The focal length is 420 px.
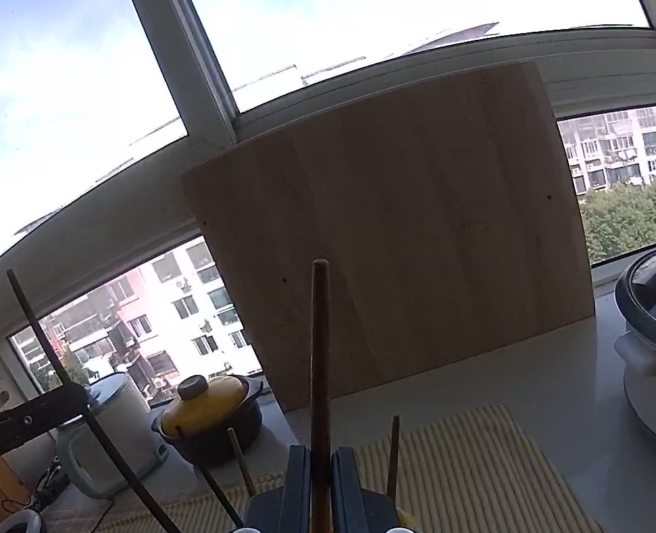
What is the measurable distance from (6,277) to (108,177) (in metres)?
0.299

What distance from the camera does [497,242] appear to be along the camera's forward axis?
57.0 centimetres

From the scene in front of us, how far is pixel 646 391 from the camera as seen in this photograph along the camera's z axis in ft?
0.985

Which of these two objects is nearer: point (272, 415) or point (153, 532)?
point (153, 532)

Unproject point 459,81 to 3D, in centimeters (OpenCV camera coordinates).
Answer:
(18.2, -26.6, 52.4)

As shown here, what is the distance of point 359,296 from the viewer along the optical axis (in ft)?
1.961

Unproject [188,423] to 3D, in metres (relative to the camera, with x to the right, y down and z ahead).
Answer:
(-0.202, 0.220, 0.540)

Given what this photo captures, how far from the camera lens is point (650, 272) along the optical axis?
0.355 m

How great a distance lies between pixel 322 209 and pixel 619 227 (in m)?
0.576

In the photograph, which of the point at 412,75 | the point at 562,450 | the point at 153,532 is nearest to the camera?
the point at 562,450

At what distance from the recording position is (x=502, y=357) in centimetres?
57.4

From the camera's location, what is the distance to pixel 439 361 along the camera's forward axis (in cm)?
61.4

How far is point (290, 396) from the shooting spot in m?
0.640

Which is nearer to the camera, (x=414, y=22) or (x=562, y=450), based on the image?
(x=562, y=450)

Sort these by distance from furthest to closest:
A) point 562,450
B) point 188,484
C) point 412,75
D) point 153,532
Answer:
point 412,75 > point 188,484 > point 153,532 > point 562,450

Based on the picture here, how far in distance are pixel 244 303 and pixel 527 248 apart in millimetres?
429

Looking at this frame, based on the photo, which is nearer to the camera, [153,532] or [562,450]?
[562,450]

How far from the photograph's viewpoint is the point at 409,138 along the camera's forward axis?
546mm

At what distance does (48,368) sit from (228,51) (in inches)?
28.68

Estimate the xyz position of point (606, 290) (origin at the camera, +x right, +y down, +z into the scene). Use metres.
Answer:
(0.501, 0.019, 0.629)

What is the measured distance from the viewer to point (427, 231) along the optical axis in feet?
1.879

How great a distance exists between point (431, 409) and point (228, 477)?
301 millimetres

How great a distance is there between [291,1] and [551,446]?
0.724m
